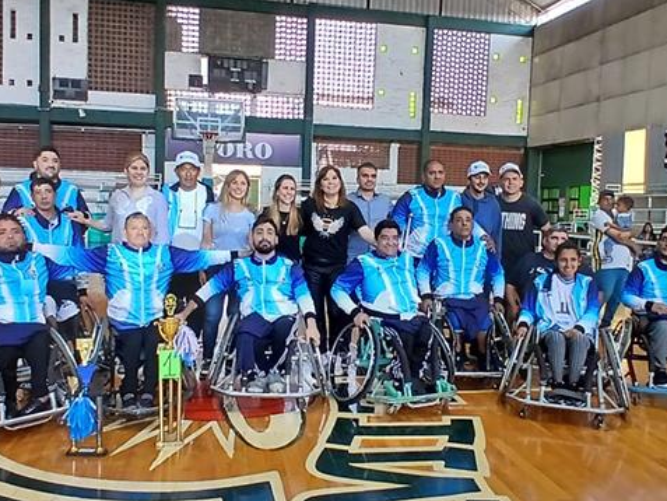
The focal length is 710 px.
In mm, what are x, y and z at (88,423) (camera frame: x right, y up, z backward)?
(-1053, -744, -3036)

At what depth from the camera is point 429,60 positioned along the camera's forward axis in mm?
18302

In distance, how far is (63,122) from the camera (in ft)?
53.7

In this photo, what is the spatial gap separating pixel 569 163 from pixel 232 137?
8.43 m

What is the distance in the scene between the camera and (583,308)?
12.4ft

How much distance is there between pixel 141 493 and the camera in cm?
268

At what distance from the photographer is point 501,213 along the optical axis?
4.84 meters

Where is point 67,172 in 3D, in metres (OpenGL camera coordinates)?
(-6.21, 1.81, -16.57)

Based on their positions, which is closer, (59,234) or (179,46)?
(59,234)

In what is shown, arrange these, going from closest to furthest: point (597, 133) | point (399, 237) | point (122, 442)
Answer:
point (122, 442) → point (399, 237) → point (597, 133)

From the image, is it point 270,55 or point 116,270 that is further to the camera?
point 270,55

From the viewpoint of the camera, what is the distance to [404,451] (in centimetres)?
321

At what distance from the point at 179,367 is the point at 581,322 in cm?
209

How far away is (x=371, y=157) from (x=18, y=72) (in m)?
8.61

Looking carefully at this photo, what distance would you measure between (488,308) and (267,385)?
145 cm

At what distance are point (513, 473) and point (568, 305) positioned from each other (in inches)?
45.6

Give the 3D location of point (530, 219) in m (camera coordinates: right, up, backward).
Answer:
(1.34, 0.21, -4.82)

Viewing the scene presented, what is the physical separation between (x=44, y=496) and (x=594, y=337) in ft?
9.02

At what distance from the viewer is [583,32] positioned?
1687 centimetres

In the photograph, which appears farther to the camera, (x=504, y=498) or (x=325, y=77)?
(x=325, y=77)

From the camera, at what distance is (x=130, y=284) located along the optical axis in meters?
3.52

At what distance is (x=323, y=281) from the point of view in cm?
437

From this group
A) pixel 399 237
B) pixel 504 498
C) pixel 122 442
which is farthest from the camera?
pixel 399 237
